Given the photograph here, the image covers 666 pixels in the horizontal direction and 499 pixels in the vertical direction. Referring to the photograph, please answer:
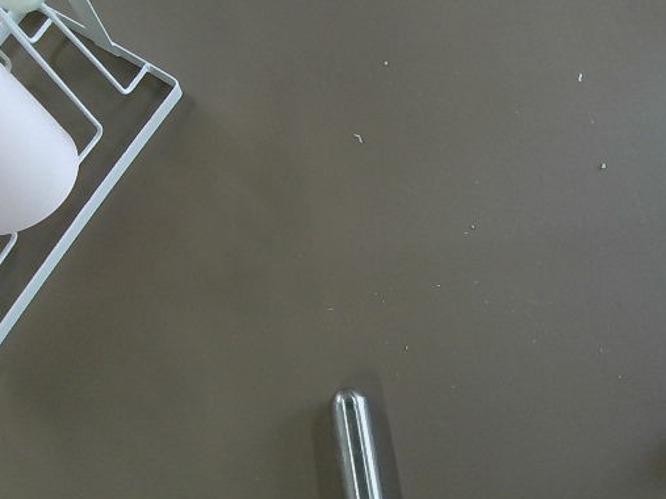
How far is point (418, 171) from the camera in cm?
42.7

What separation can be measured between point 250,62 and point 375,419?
262 mm

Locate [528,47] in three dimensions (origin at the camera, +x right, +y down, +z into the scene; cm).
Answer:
(14.8, -15.2, 45.5)

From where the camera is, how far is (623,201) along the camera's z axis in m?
0.43

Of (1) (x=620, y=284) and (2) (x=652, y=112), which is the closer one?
(1) (x=620, y=284)

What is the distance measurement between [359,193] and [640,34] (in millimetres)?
257

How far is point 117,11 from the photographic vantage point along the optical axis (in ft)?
1.46

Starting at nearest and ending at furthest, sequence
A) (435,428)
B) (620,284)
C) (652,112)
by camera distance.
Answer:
(435,428), (620,284), (652,112)

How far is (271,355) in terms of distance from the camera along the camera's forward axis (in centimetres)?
39.3

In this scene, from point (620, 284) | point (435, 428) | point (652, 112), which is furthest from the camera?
point (652, 112)

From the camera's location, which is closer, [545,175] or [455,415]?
[455,415]

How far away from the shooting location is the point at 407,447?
1.262 feet

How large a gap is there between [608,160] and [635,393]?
0.16 m

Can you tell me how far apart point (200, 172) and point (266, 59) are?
3.84 inches

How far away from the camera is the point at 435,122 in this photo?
1.432 ft

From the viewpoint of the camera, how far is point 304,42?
44.5 centimetres

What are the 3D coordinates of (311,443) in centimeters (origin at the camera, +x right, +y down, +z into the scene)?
(-1.3, 12.0, 38.2)

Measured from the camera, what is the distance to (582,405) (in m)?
0.40

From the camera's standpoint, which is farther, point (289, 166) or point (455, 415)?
point (289, 166)

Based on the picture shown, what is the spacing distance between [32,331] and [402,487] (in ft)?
0.82

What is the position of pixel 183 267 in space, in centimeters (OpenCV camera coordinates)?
(-9.8, 1.2, 40.3)

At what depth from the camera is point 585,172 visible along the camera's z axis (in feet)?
1.42

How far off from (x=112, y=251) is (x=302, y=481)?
0.19 metres
